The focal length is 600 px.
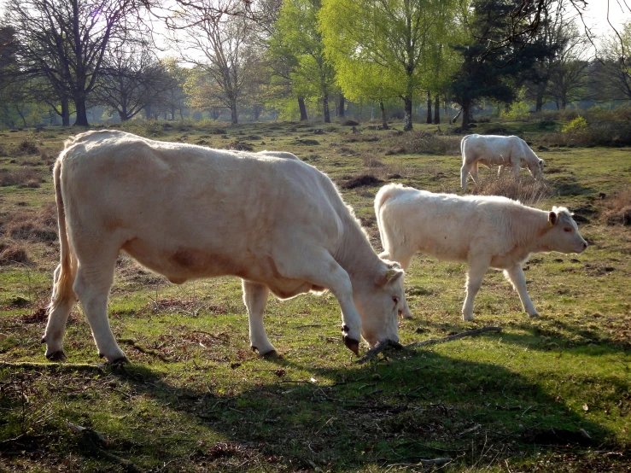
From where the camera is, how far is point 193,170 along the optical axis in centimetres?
615

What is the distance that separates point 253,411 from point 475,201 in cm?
639

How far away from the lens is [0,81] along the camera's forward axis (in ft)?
100

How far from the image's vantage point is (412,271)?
12945 mm

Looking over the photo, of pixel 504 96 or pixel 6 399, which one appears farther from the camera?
pixel 504 96

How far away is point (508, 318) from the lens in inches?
347

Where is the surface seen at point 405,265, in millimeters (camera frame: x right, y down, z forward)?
(1563, 514, 10516)

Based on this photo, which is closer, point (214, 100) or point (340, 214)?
point (340, 214)

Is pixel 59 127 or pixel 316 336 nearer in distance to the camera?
pixel 316 336

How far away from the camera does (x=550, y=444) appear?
14.6 ft

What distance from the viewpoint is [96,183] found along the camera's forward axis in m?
5.90

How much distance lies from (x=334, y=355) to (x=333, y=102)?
6963cm

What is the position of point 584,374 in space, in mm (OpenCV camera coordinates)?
(2476, 1269, 5551)

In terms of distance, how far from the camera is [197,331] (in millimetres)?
7719

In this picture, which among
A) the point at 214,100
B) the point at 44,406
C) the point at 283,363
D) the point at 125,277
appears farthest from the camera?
the point at 214,100

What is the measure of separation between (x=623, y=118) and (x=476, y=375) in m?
36.2

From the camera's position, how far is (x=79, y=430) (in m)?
4.04

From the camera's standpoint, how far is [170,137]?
1342 inches

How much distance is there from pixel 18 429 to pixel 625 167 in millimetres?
23392

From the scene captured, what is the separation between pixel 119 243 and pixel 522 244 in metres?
6.60

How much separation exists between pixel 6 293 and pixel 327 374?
660 centimetres

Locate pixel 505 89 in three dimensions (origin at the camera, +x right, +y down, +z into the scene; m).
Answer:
(12.26, -9.53, 39.00)

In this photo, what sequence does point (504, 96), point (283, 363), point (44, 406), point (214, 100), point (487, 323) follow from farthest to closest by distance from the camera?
point (214, 100)
point (504, 96)
point (487, 323)
point (283, 363)
point (44, 406)
